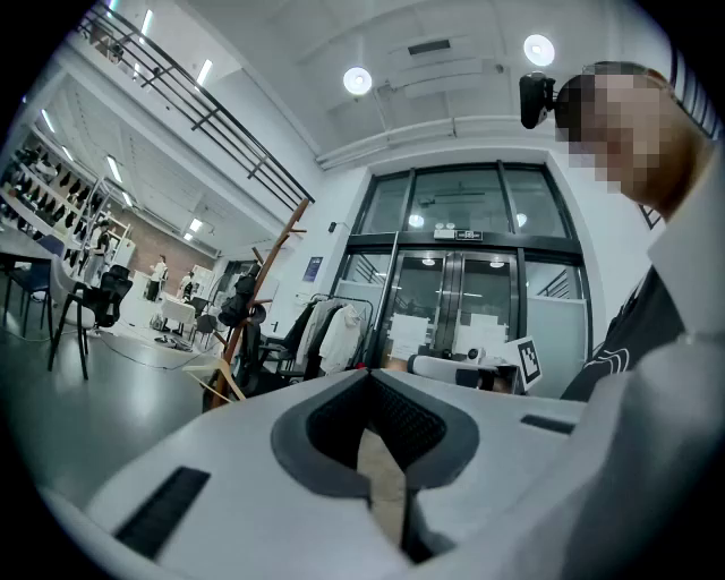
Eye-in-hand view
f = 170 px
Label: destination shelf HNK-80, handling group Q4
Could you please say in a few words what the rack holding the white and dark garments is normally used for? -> Hanging up clothes
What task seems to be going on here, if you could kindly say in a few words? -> Operating or testing a robot
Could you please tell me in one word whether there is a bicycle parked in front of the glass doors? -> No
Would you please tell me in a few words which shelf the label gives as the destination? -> Shelf HNK-80
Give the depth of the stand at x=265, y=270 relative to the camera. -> 0.69 meters
